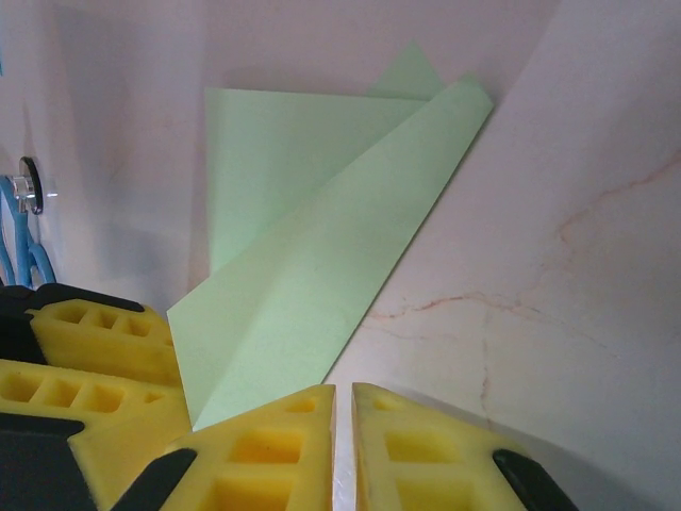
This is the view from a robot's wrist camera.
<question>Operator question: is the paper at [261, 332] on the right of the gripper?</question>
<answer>Nope</answer>
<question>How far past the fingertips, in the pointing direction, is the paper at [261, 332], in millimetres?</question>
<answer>36 millimeters</answer>
